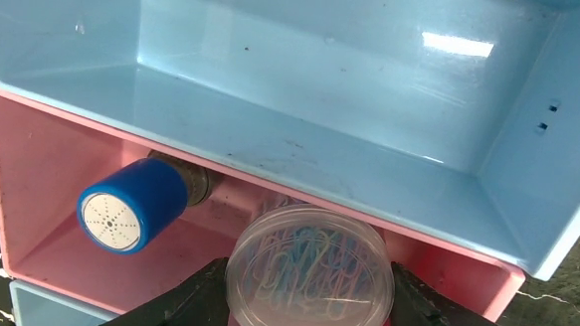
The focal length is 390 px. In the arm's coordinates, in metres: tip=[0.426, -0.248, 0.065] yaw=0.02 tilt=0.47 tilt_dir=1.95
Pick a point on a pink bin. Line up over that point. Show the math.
Pink bin: pixel (53, 152)
Where the gripper would land: (311, 268)
Error right in the picture ≈ -0.100 m
Error up in the picture ≈ 0.040 m
Picture right, in the arm's axes = (cos(yaw), sin(yaw)) = (cos(0.02), sin(0.02)) = (1.000, 0.020)
Picture up, in the arm's axes = (-sin(yaw), cos(yaw)) = (-0.020, 1.000)
Move = error right × picture right + error up × picture up = -0.100 × (1.000, 0.020) + 0.040 × (-0.020, 1.000) = (-0.101, 0.038) m
Goal = tip + move = (0.426, -0.248) + (-0.101, 0.038) = (0.325, -0.210) m
Length of the move = √((-0.101)² + 0.038²) = 0.108 m
Already lined up (within 0.02 m)? 0.108 ≥ 0.02, so no
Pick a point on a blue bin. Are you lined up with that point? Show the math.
Blue bin: pixel (458, 109)
Where the gripper would land: (311, 268)
Error right in the picture ≈ 0.052 m
Error up in the picture ≈ 0.056 m
Picture right, in the arm's axes = (cos(yaw), sin(yaw)) = (cos(0.02), sin(0.02)) = (1.000, 0.020)
Picture up, in the arm's axes = (-sin(yaw), cos(yaw)) = (-0.020, 1.000)
Move = error right × picture right + error up × picture up = 0.052 × (1.000, 0.020) + 0.056 × (-0.020, 1.000) = (0.051, 0.057) m
Goal = tip + move = (0.426, -0.248) + (0.051, 0.057) = (0.477, -0.191) m
Length of the move = √(0.051² + 0.057²) = 0.076 m
Lined up (within 0.02 m)? 0.076 ≥ 0.02, so no
